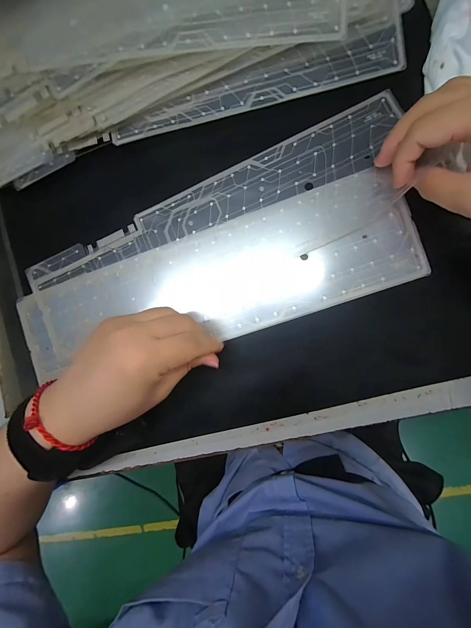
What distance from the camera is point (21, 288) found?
0.29 meters

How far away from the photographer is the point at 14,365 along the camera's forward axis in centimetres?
29.1

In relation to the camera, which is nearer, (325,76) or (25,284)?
(325,76)

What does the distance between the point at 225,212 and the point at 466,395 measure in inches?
11.29

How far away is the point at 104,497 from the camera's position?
126.9 centimetres

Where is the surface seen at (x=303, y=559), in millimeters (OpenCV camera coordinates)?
(62, 223, 230)

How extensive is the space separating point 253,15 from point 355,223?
0.611 ft

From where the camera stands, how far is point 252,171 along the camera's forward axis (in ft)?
0.84

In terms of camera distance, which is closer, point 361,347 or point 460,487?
point 361,347

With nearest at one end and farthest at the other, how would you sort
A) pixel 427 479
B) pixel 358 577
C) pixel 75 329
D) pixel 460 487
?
1. pixel 358 577
2. pixel 75 329
3. pixel 427 479
4. pixel 460 487

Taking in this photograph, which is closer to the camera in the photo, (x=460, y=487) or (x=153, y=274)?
(x=153, y=274)

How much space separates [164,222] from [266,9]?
7.39 inches

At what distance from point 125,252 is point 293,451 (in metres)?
0.38

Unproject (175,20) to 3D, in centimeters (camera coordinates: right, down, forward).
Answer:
(-4.9, -23.9, 20.6)

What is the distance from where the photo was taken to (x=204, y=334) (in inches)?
8.43

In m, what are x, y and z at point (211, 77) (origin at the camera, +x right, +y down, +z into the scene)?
(-0.023, -0.222, 0.237)

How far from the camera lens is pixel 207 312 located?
0.848 ft

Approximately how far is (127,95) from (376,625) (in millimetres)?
469

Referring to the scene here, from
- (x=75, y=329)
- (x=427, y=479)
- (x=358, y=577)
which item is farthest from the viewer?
(x=427, y=479)

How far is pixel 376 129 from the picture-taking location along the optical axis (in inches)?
9.42

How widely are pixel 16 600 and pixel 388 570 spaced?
29.8 cm

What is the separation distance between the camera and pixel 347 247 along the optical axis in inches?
9.54

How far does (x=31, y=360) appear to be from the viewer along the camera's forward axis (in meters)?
0.28
